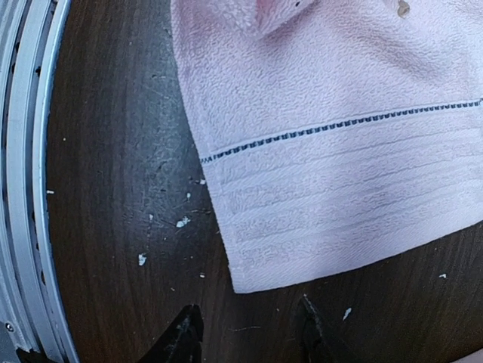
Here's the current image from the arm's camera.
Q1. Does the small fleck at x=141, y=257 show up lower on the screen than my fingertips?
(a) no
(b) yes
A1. a

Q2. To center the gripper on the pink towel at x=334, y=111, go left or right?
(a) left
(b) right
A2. b

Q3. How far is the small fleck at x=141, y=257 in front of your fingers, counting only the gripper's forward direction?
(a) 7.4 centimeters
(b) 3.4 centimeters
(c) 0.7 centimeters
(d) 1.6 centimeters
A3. b

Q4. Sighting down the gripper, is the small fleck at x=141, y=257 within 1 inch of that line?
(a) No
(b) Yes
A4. a

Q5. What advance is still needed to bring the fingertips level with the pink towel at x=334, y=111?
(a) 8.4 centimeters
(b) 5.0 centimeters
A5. b

